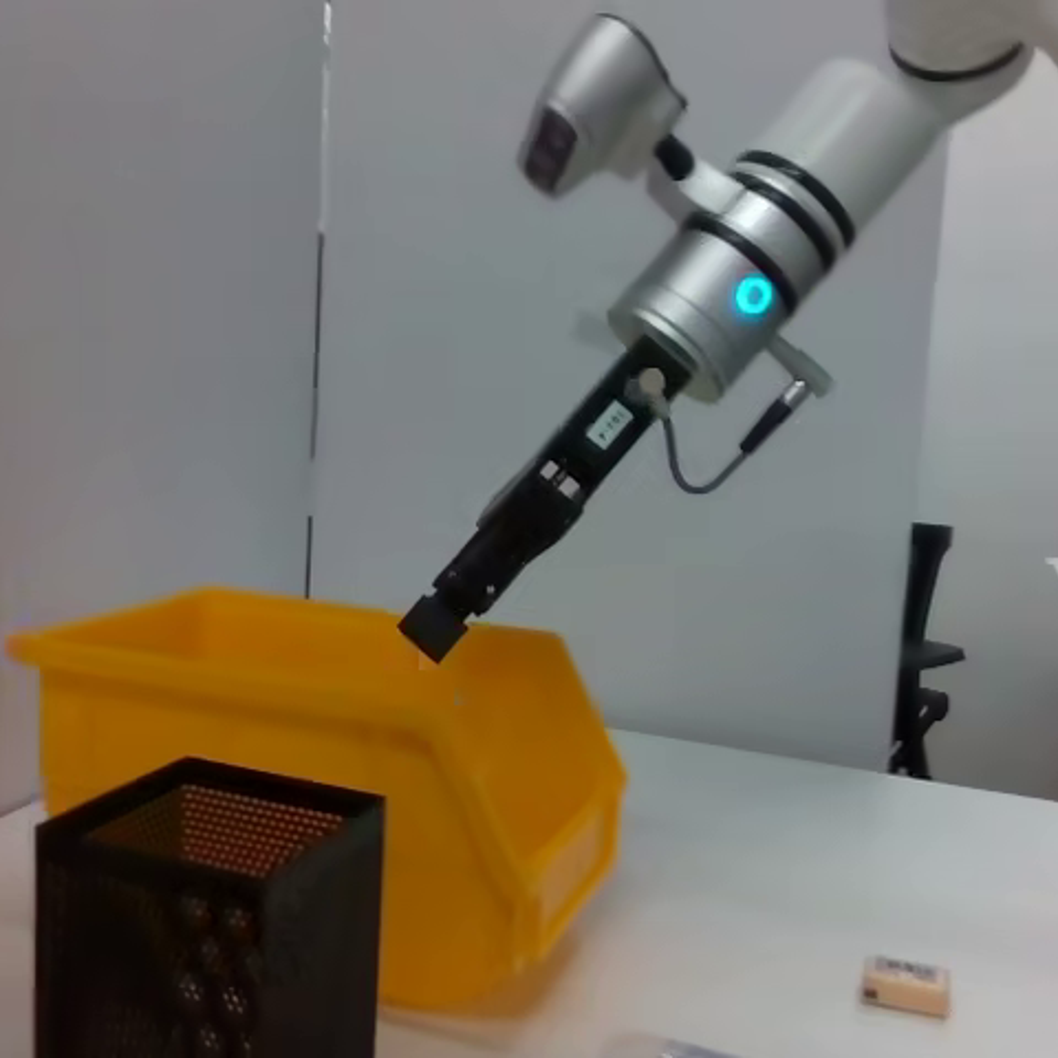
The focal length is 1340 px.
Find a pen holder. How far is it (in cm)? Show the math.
Pixel: (212, 891)
Edges: (38, 908), (378, 908)
Apparent size = 378 - 38 = 340 px
Actual size: about 9.4 cm
Distance = focal length * actual size / apparent size = 1340 * 9.4 / 340 = 37.0 cm
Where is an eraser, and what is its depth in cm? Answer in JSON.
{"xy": [902, 986], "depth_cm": 51.3}
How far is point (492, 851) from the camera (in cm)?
45.7
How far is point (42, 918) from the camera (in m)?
0.360
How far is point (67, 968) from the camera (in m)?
0.359
